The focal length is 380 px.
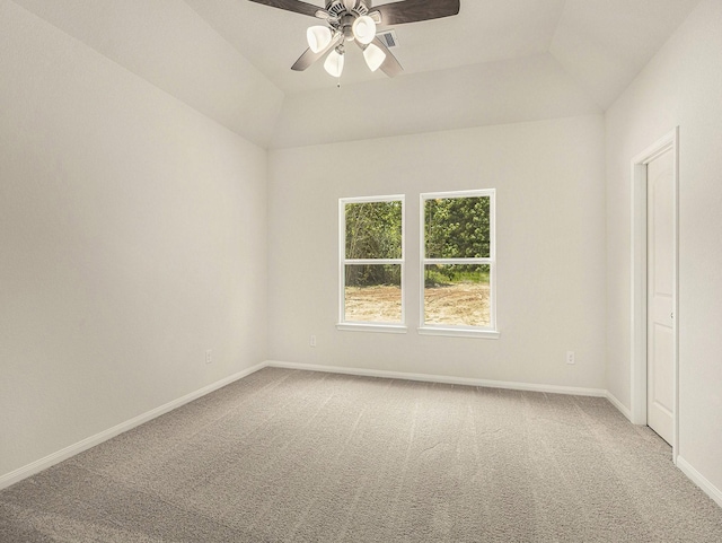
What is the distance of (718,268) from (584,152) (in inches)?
81.8

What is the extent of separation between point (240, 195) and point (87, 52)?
1.90 meters

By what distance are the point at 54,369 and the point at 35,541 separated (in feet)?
3.42

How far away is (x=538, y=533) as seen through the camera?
177 centimetres

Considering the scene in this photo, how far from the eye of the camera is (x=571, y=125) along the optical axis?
371cm

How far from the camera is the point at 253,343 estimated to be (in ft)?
14.9

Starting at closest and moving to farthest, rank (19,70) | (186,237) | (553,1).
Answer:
(19,70) < (553,1) < (186,237)

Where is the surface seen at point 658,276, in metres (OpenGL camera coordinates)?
(2.25, -0.03, -2.86)

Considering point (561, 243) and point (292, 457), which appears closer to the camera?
point (292, 457)

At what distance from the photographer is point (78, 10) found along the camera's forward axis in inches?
93.2

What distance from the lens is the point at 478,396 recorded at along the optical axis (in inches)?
144

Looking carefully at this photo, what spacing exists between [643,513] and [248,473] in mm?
2159

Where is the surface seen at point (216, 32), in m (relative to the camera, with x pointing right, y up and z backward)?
(-1.18, 1.95, -3.08)

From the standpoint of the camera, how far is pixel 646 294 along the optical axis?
9.93ft

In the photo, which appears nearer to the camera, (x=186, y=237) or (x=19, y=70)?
(x=19, y=70)

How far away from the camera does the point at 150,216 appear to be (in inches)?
124

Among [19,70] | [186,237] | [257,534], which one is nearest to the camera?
[257,534]

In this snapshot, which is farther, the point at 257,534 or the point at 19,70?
the point at 19,70

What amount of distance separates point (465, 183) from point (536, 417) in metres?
2.37

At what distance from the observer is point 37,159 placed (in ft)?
7.59

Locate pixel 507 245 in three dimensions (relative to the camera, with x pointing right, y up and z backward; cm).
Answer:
(152, 27, -392)

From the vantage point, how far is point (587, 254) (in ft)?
12.1

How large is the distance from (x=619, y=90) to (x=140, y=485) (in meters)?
4.57
